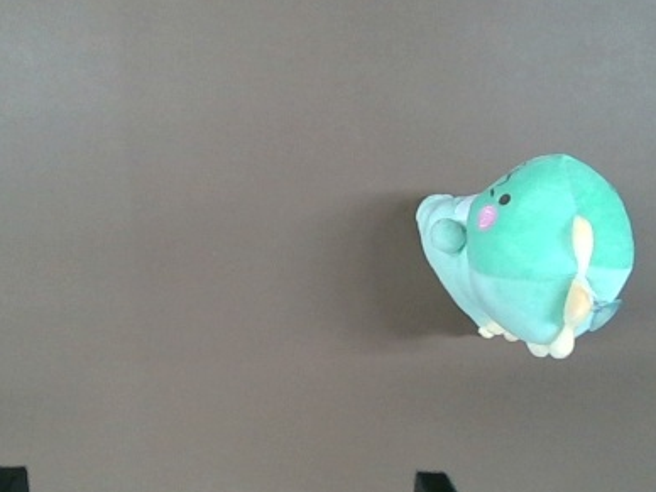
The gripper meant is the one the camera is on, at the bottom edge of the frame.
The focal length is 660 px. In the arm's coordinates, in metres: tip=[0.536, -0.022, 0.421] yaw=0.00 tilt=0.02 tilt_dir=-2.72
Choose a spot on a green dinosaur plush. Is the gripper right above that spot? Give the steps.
Green dinosaur plush: at (531, 254)
Where the gripper would land: (263, 257)
Gap right in the picture: about 0.171 m
Gap up in the picture: about 0.024 m
Picture right, in the arm's axes = (cos(yaw), sin(yaw)) = (cos(0.00), sin(0.00)) = (1.000, 0.000)
Picture up, in the arm's axes = (-sin(yaw), cos(yaw)) = (0.000, 1.000)
Move = gap right * picture right + gap up * picture up = 0.171 * (1.000, 0.000) + 0.024 * (0.000, 1.000) = (0.171, 0.024) m
Goal = tip + move = (0.536, -0.022) + (0.171, 0.024) = (0.707, 0.002) m
Length of the move = sqrt(0.171^2 + 0.024^2) = 0.173 m
Lined up (within 0.02 m)? 0.173 >= 0.02, so no
